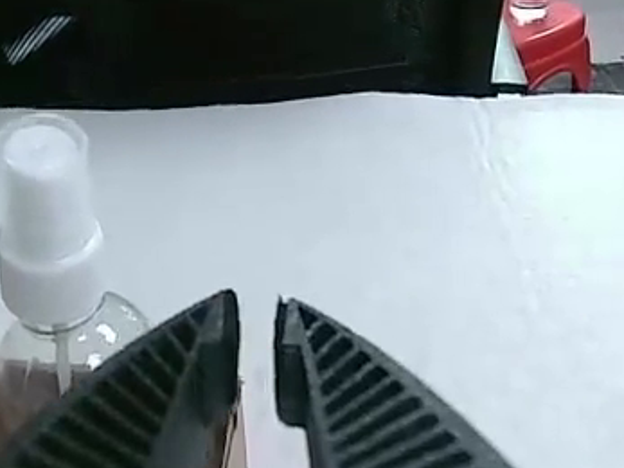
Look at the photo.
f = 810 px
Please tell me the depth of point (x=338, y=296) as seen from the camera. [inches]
Looks like 14 in.
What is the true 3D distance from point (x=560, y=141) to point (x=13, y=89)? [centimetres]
Around 41 cm.
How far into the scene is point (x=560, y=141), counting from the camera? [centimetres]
Somewhere near 48 cm.
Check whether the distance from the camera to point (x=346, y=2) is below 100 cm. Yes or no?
yes
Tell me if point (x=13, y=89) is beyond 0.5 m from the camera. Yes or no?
yes
